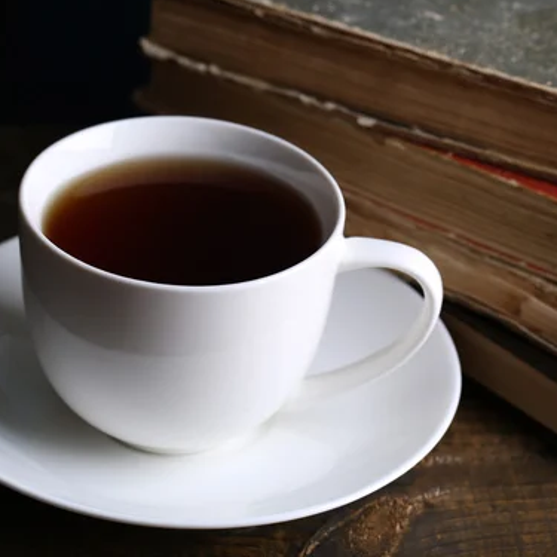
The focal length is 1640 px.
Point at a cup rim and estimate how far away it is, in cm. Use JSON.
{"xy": [164, 284], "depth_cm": 41.9}
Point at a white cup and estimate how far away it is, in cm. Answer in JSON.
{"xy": [195, 329], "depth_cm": 41.1}
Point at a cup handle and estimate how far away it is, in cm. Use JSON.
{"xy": [407, 340], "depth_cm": 45.1}
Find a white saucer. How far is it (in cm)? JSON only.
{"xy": [174, 489], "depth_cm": 43.0}
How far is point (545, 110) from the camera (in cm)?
48.1
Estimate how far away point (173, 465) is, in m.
0.440
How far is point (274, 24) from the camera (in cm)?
52.3
